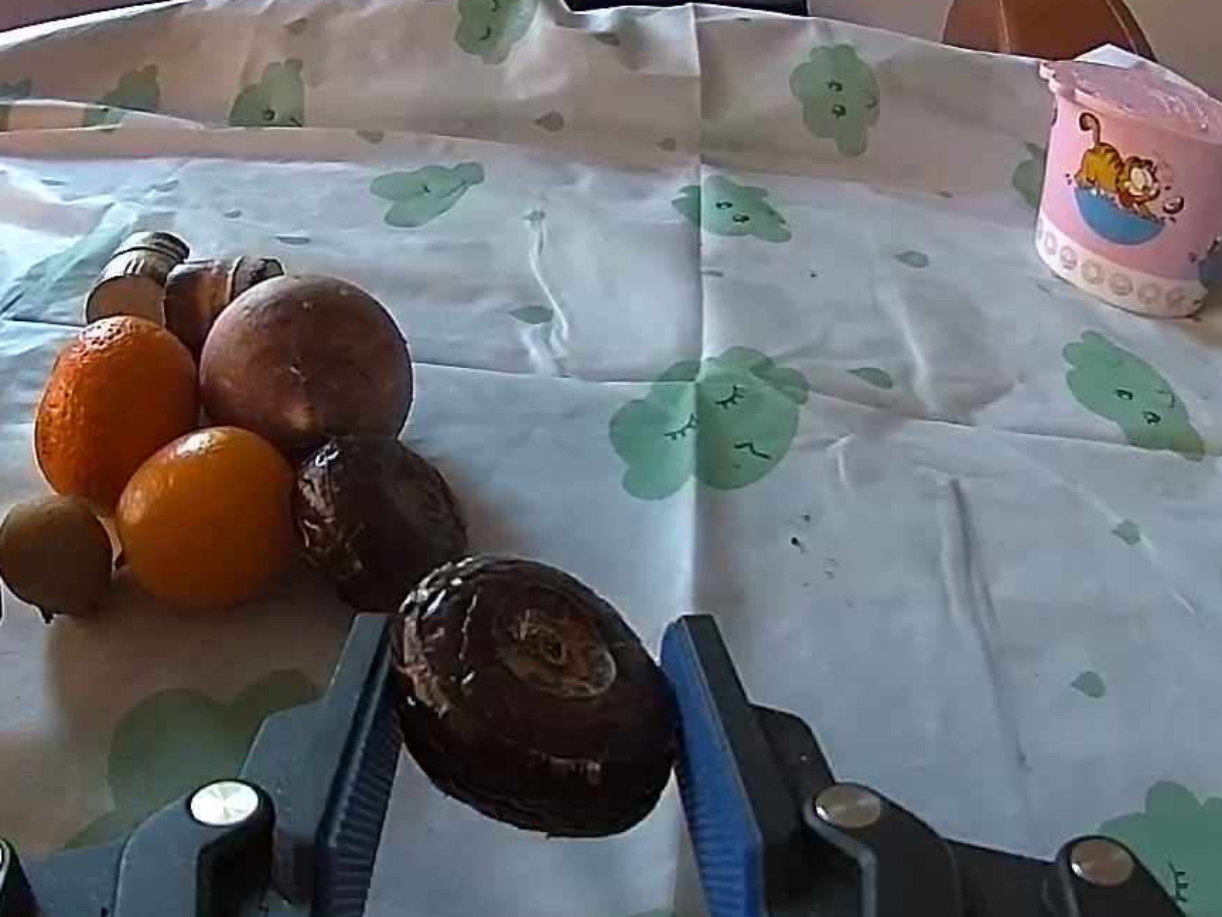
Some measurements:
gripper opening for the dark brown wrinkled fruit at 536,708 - 0.034 m
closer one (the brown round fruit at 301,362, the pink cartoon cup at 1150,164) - the brown round fruit
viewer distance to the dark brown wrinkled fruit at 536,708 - 0.097 m
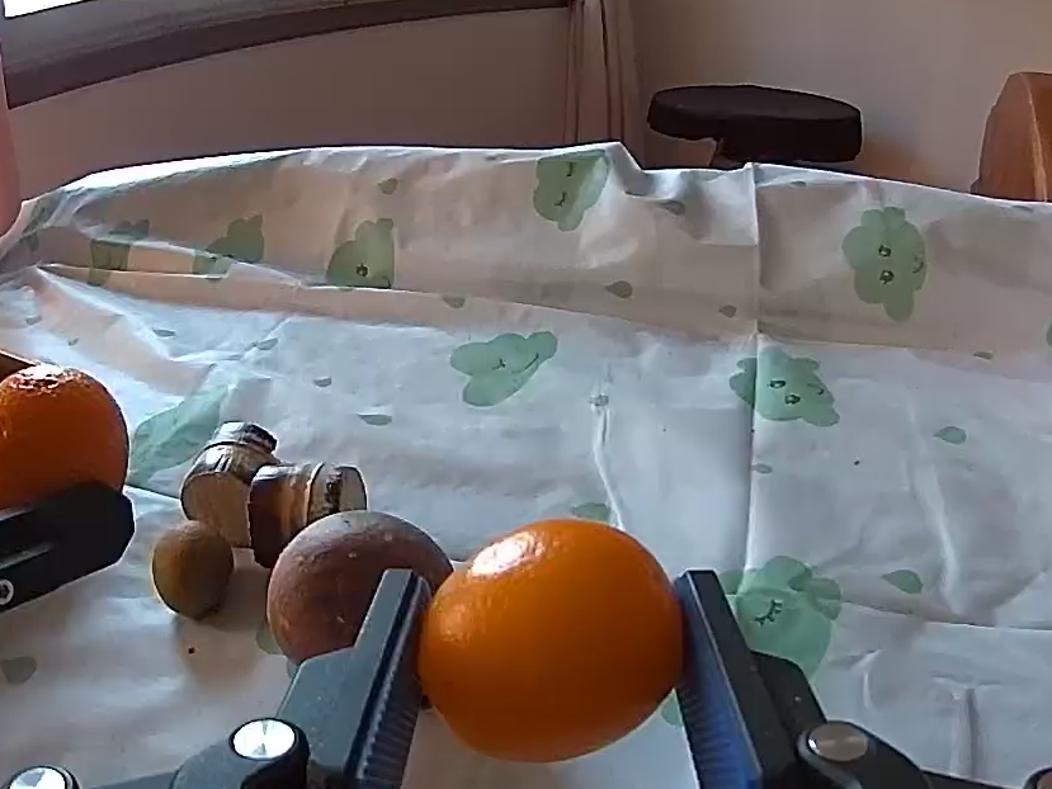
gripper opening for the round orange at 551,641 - 0.038 m
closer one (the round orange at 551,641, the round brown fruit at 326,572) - the round orange
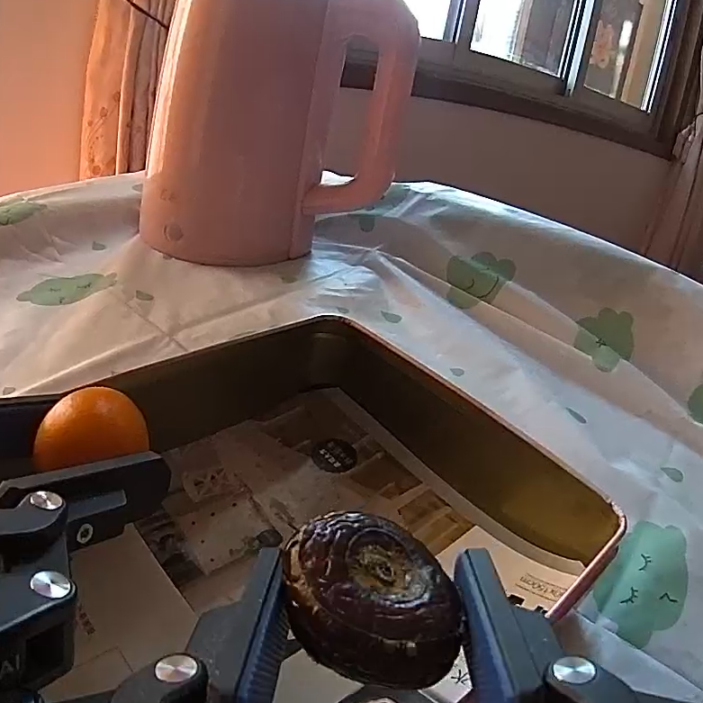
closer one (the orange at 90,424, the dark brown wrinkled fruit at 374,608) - the dark brown wrinkled fruit
